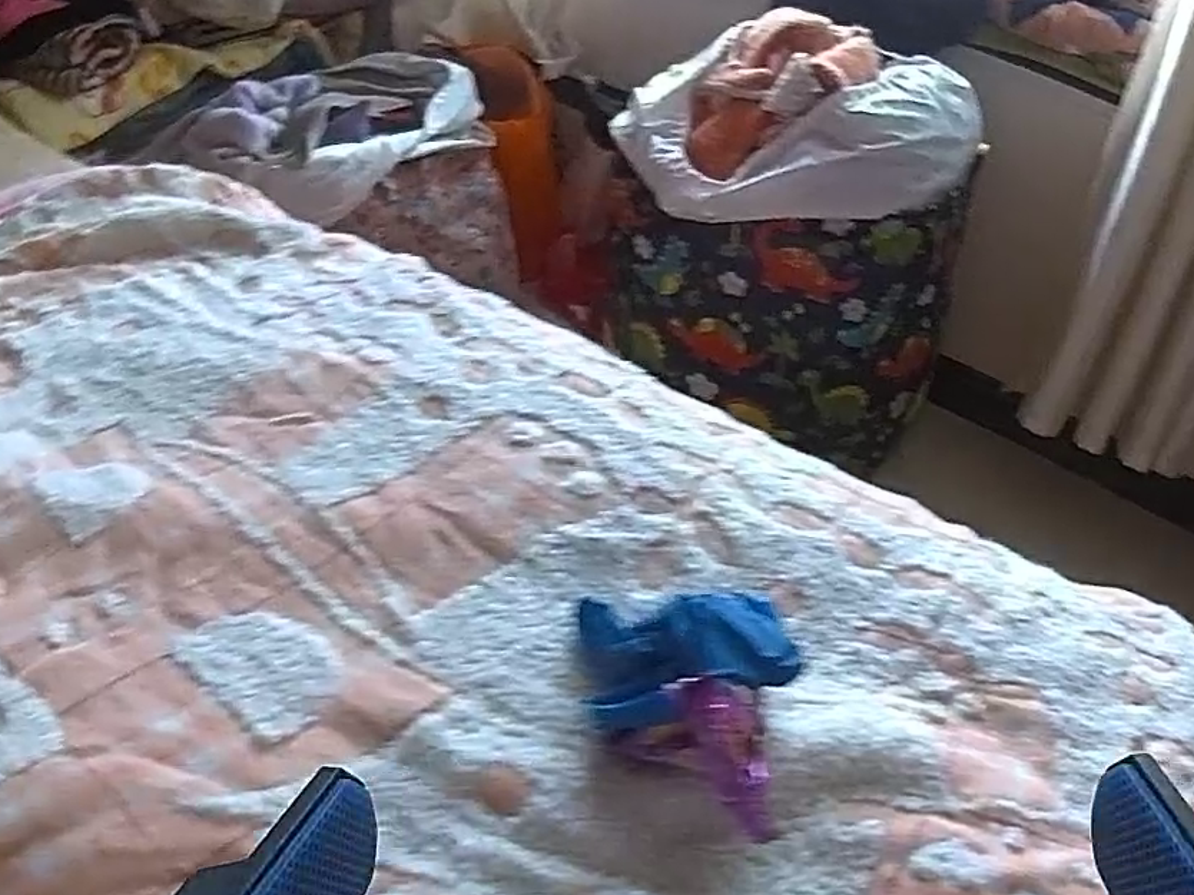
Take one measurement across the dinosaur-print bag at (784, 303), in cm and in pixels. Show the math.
Physical span ≈ 48.9 cm
Opposite edges: (611, 284), (943, 322)
Span in pixels = √((943 − 611)² + (322 − 284)²) = 334 px
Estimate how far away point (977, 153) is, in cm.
110.9
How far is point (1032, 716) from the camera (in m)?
0.32
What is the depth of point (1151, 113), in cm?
102.5
